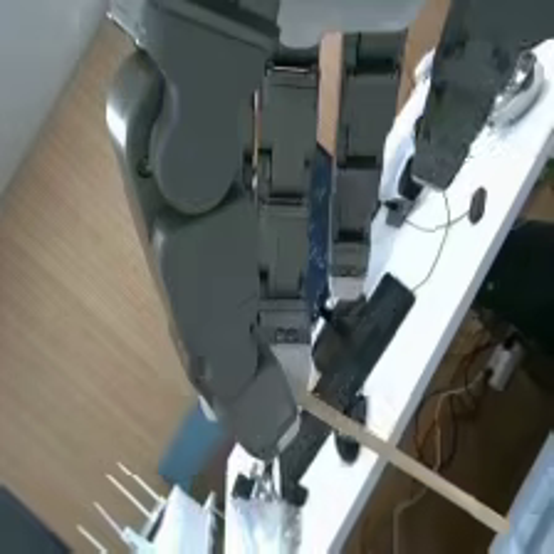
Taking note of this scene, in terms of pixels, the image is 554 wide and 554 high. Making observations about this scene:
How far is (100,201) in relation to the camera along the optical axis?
253.0 centimetres

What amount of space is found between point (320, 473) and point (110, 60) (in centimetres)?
266.9

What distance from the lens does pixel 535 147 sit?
0.594m

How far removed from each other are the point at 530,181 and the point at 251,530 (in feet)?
2.216

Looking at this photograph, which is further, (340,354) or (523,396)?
(523,396)

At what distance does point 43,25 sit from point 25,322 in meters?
1.571

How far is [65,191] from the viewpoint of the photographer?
2498mm

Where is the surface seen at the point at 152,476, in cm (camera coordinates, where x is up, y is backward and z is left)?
(-119.7, -266.9, 101.8)

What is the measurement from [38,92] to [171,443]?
208.1 centimetres

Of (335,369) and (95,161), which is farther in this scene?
(95,161)

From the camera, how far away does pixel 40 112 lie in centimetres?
240.1

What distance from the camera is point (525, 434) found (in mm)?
1130

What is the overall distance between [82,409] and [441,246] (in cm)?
278.9

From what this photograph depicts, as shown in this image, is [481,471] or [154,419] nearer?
[481,471]

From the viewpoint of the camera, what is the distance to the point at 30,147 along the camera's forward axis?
2.468 metres

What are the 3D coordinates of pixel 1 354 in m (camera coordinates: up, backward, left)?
(-0.450, -2.533, 2.104)

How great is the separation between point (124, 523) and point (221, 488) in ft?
4.421

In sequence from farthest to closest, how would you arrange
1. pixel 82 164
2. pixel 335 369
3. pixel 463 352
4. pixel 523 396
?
pixel 82 164, pixel 463 352, pixel 523 396, pixel 335 369

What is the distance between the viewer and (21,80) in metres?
2.202

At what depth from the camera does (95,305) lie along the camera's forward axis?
2.573 m

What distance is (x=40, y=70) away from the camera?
7.362ft

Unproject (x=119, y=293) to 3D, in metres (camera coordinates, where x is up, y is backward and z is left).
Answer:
(-0.100, -2.585, 1.229)

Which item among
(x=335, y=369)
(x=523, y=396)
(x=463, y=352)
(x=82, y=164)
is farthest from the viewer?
(x=82, y=164)
